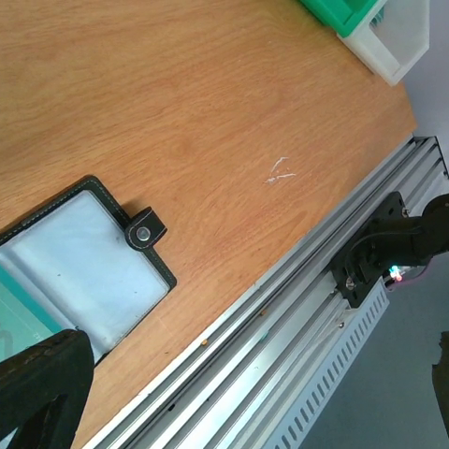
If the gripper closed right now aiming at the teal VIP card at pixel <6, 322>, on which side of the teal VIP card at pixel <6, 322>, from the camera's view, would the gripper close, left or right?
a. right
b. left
a. right
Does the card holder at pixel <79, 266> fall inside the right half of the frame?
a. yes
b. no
b. no
